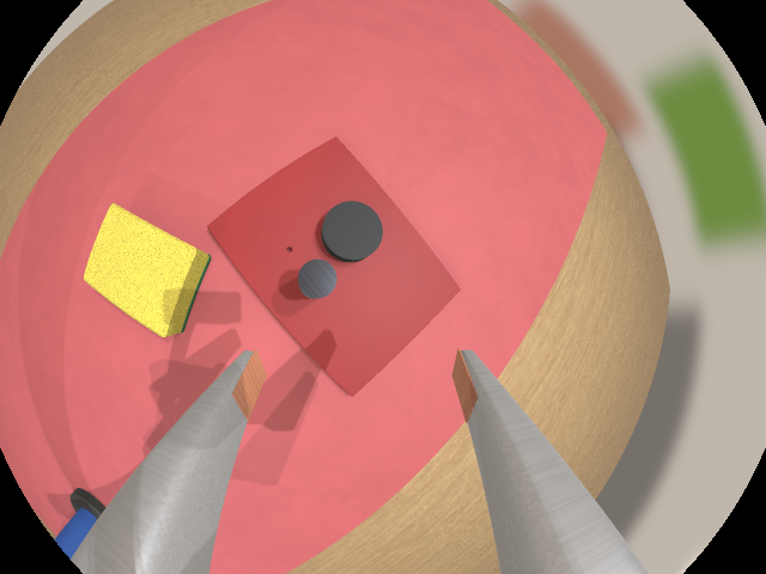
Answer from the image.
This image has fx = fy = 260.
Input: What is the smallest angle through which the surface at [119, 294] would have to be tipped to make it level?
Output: 0°
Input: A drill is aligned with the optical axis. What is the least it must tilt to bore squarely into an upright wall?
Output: 72°
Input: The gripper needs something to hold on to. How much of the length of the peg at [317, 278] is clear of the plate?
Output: 5 cm
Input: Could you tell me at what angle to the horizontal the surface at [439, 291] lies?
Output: 0°
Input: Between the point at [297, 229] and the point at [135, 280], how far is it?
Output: 14 cm
